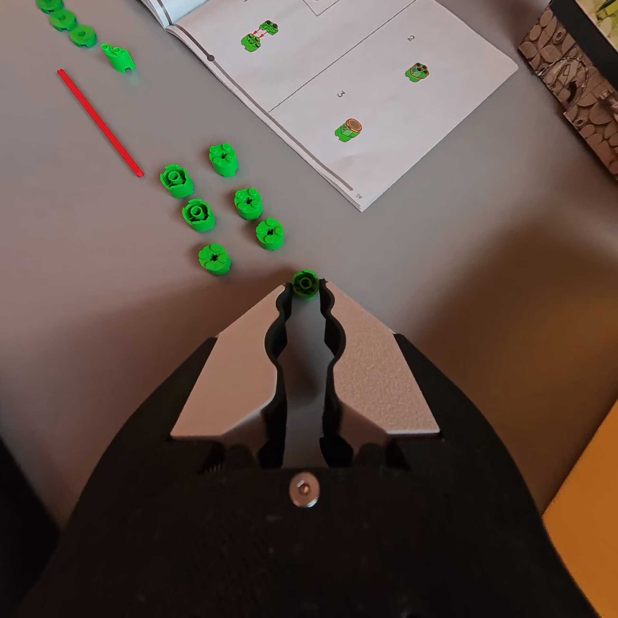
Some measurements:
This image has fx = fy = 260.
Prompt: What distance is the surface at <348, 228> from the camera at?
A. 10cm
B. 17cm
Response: B. 17cm

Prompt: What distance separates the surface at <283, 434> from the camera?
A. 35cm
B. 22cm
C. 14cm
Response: C. 14cm

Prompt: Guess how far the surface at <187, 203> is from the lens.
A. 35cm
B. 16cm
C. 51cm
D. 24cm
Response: B. 16cm

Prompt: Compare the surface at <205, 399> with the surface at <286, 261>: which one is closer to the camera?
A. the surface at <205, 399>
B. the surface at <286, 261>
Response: A. the surface at <205, 399>

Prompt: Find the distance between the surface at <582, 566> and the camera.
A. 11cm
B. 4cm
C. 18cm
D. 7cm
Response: A. 11cm

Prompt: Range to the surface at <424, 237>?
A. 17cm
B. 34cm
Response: A. 17cm

